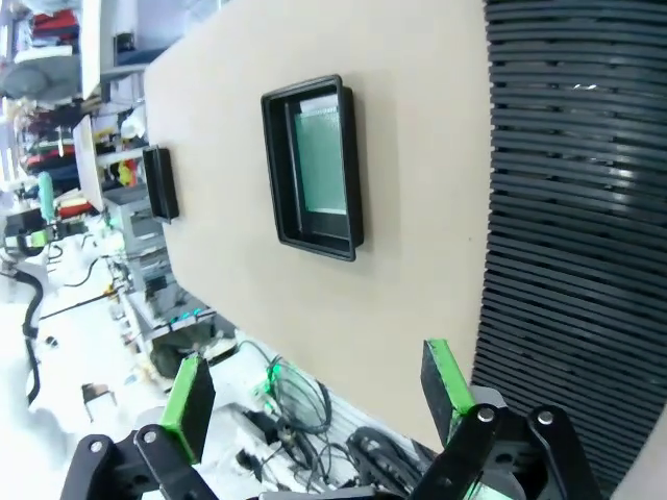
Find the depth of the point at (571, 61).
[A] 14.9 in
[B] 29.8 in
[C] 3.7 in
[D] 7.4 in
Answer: D
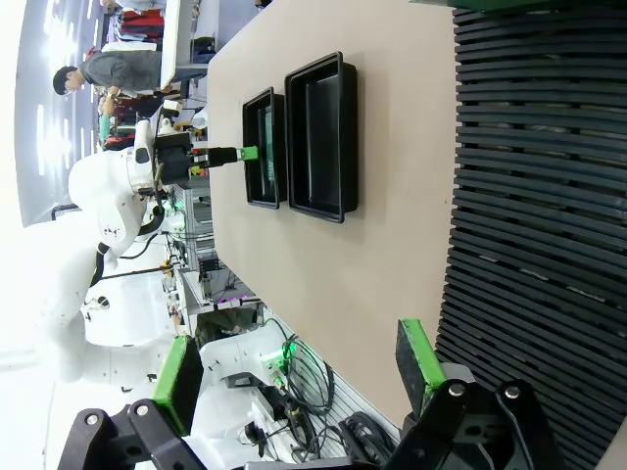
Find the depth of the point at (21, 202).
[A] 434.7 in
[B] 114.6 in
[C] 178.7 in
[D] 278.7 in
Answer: B
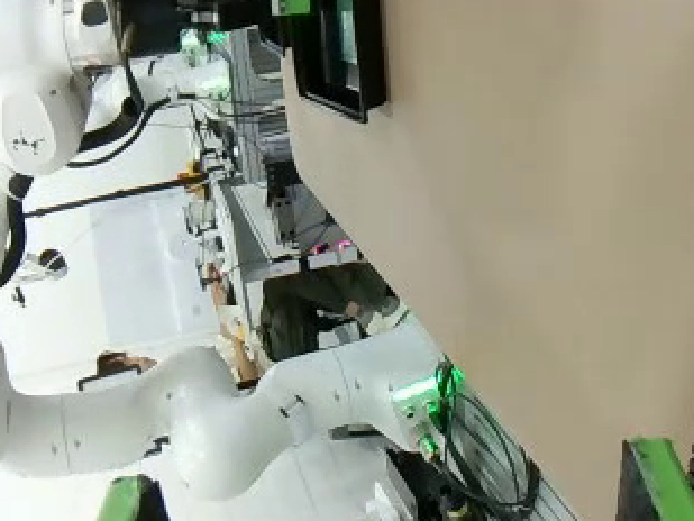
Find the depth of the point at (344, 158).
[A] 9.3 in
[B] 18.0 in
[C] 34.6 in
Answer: C
